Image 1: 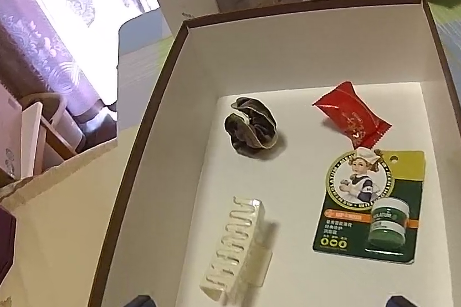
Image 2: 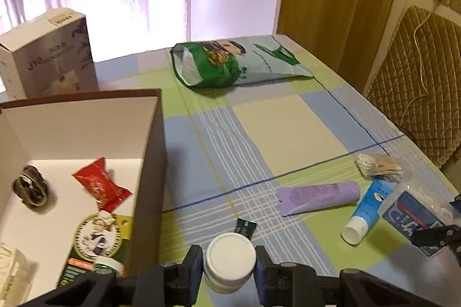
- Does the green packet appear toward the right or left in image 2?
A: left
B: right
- A
